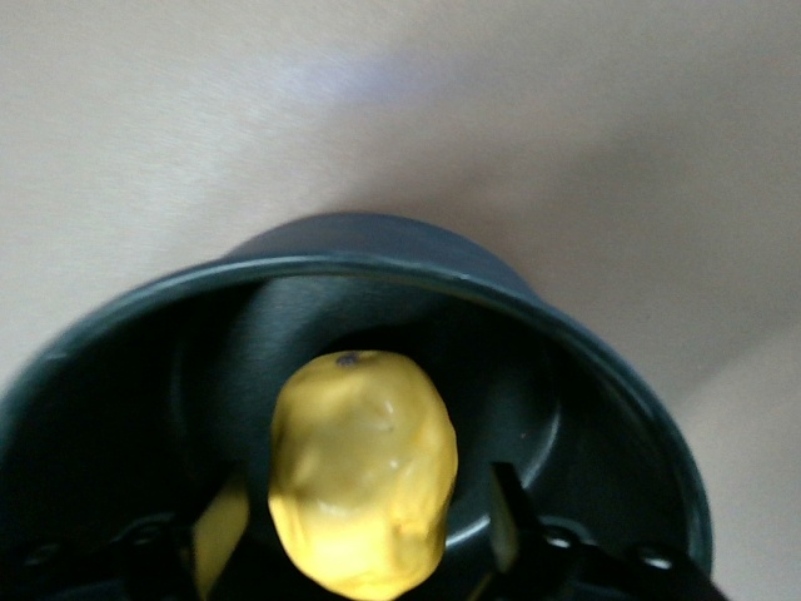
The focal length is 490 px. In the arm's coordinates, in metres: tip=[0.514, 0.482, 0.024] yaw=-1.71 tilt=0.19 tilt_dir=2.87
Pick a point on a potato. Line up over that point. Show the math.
Potato: at (363, 488)
Where the gripper would land: (371, 478)
Error right in the image: about -0.001 m
Error up in the image: about 0.012 m (measured parallel to the ground, though from here the point appears below the landing spot)
Image right, in the arm's axes = (cos(yaw), sin(yaw)) = (cos(-1.71), sin(-1.71)) = (-0.139, -0.990)
Image up, in the arm's axes = (-sin(yaw), cos(yaw)) = (0.990, -0.139)
Move = error right * image right + error up * image up = -0.001 * (-0.139, -0.990) + 0.012 * (0.990, -0.139) = (0.012, -0.001) m
Goal = tip + move = (0.514, 0.482) + (0.012, -0.001) = (0.526, 0.481) m
Distance to move = sqrt(0.012^2 + (-0.001)^2) = 0.012 m
Already lined up (within 0.02 m)? 0.012 < 0.02, so yes
